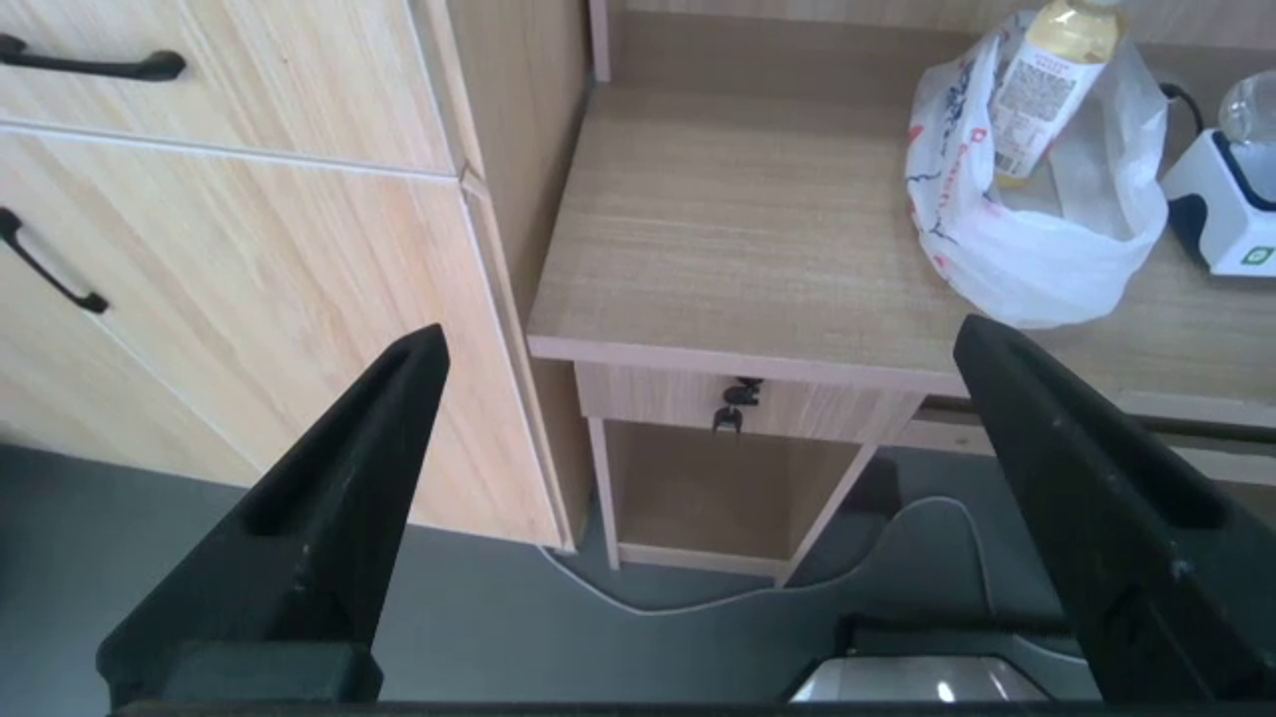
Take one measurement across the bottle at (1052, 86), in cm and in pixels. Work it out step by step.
True size ≈ 6.4 cm
Opposite edges: (1012, 61), (1079, 104)
Apparent size = √((1079 - 1012)² + (104 - 61)²) = 80 px
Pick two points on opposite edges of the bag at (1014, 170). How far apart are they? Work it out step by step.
True size ≈ 19.8 cm
Opposite edges: (906, 170), (1157, 170)
Apparent size = 1157 - 906 = 251 px
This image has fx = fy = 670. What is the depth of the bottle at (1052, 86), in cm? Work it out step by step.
Depth = focal length · true size / apparent size = 670 · 6.4 / 80 = 53.6 cm
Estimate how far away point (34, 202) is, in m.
0.538
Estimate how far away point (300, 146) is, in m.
0.439
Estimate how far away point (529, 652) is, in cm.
106.1
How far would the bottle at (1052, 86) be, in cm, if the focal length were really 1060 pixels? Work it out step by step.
Depth = focal length · true size / apparent size = 1060 · 6.4 / 80 = 84.8 cm
